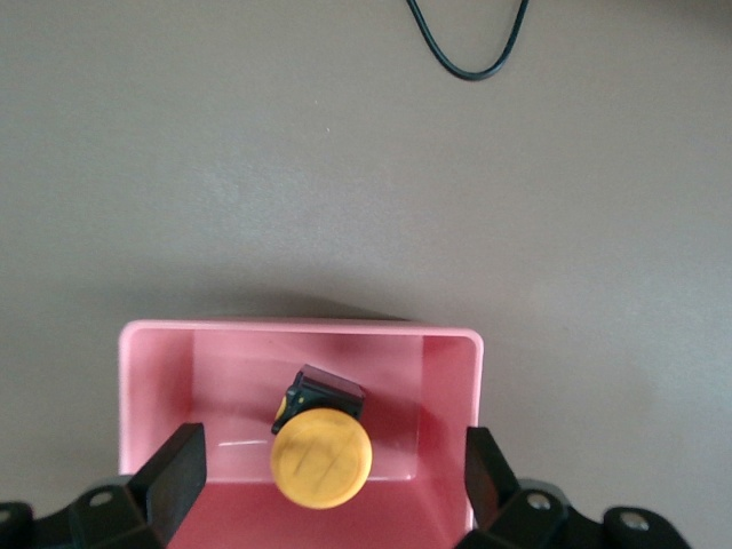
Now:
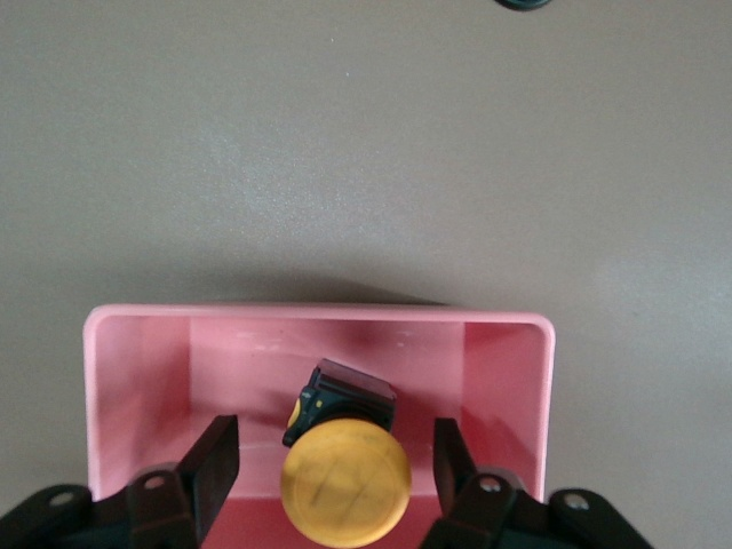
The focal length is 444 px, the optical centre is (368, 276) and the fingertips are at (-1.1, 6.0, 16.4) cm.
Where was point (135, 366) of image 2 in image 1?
[154, 369]
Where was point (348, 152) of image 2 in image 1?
[327, 193]
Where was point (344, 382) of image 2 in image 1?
[323, 383]
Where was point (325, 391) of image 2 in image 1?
[306, 390]
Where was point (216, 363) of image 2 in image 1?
[217, 367]
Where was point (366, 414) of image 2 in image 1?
[339, 408]
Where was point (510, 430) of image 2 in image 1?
[453, 422]
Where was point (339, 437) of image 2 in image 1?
[316, 422]
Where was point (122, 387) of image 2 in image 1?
[145, 385]
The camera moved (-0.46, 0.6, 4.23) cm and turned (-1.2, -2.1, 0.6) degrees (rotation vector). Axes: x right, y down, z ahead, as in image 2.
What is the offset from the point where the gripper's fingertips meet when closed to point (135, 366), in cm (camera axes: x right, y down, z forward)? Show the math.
In image 1: (154, 369)
Lens distortion: small
With the camera's turn undone = (154, 369) rotated by (1.2, 2.1, -0.6) degrees = (175, 360)
Parallax in x = 175 - 135 = 40 px
Pixels from centre = 175 - 368 = -193 px
Depth = (focal length * move right - pixels from centre * move ahead) / parallax = (444 * (-0.46) - (-193) * 4.23) / 40 = (-204.24 - (-816.39)) / 40 = 612.15 / 40 = 15.3 cm
Right of the camera = (x - centre x) * depth / focal length = (135 - 368) * 15.3 / 444 = -8.0 cm
Down from the camera = (y - centre y) * depth / focal length = (366 - 276) * 15.3 / 444 = 3.1 cm
From the fingertips = (right, down, depth) - fingertips = (-8.0, 3.1, 15.3) - (-1.1, 6.0, 16.4) = (-6.9, -2.9, -1.1) cm
Is that point where the fingertips would close? no
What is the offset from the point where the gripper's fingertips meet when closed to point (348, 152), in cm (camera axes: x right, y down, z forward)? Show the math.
In image 1: (327, 193)
Lens distortion: small
With the camera's turn undone = (327, 193) rotated by (1.2, 2.1, -0.6) degrees = (342, 184)
Parallax in y = 184 - 152 = 32 px
Pixels from centre = 184 - 276 = -92 px
Depth = (focal length * move down - pixels from centre * move ahead) / parallax = (444 * 0.6 - (-92) * 4.23) / 32 = (266.4 - (-389.16)) / 32 = 655.56 / 32 = 20.5 cm
Right of the camera = (x - centre x) * depth / focal length = (348 - 368) * 20.5 / 444 = -0.9 cm
Down from the camera = (y - centre y) * depth / focal length = (152 - 276) * 20.5 / 444 = -5.7 cm
From the fingertips = (right, down, depth) - fingertips = (-0.9, -5.7, 20.5) - (-1.1, 6.0, 16.4) = (0.2, -11.7, 4.1) cm
Is that point where the fingertips would close? no
